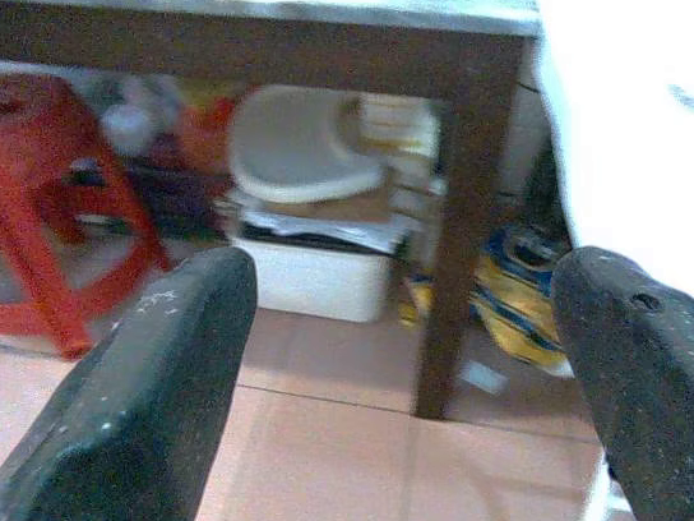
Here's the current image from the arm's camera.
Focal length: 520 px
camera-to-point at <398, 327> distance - 41 inches
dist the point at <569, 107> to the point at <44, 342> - 41 inches
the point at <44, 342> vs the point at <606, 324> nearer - The point at <606, 324>
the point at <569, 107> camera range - 13 inches
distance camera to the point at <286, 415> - 36 inches
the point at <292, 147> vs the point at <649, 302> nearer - The point at <649, 302>
